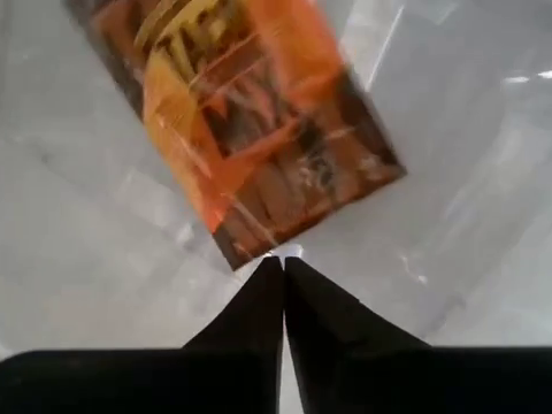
[request] Which one is more distant from the lens: the spot at <277, 277> or the spot at <63, 129>?
[reply] The spot at <63, 129>
[request] At what distance from the camera does the spot at <473, 307> appear? Roughly is fine.
[reply] 16 cm
[request] Where along the depth axis is the spot at <495, 138>, counting from the camera? Roughly is fine.
[reply] 15 cm
[request] Could you check if the spot at <482, 130> is closer to the camera than 9.7 cm? Write 1 for yes and 0 for no.
[reply] 0
